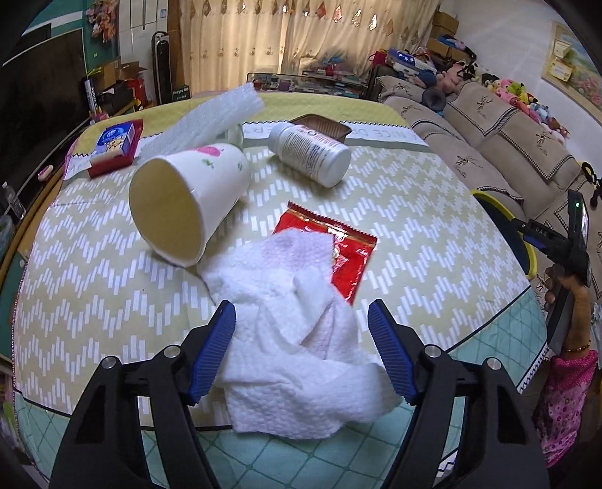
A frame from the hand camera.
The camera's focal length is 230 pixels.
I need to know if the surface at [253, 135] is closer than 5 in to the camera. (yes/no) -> No
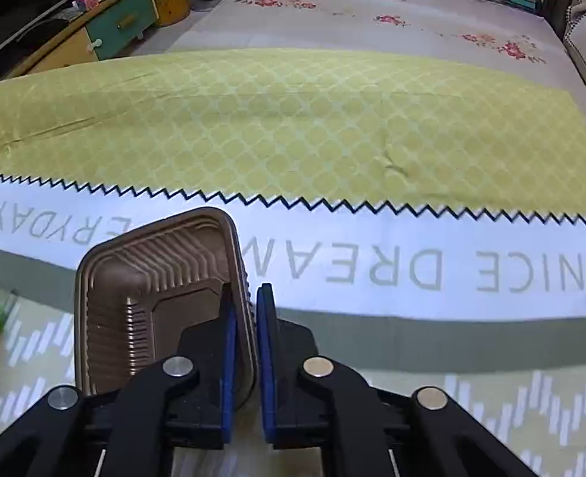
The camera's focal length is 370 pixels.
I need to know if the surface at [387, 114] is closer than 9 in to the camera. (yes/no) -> Yes
